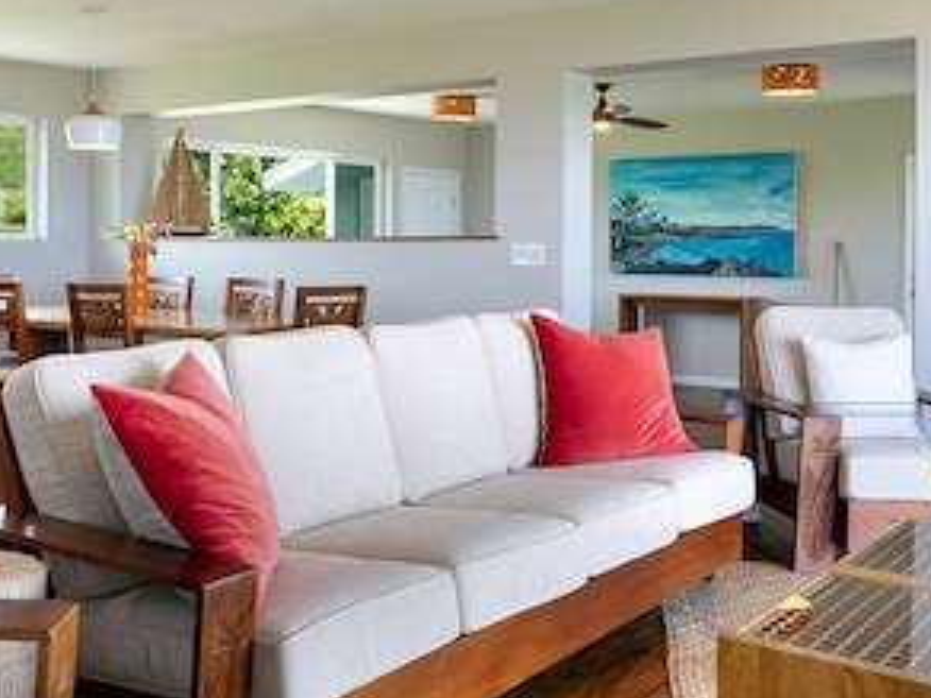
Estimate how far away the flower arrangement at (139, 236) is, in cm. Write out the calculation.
Edge pixels: (104, 227), (171, 239)
Physical size ≈ 38.3 cm
Apparent size = √((171 - 104)² + (239 - 227)²) = 68 px
Focal length ≈ 1160 px
Depth = focal length · physical size / apparent size = 1160 · 38.3 / 68 = 653.4 cm
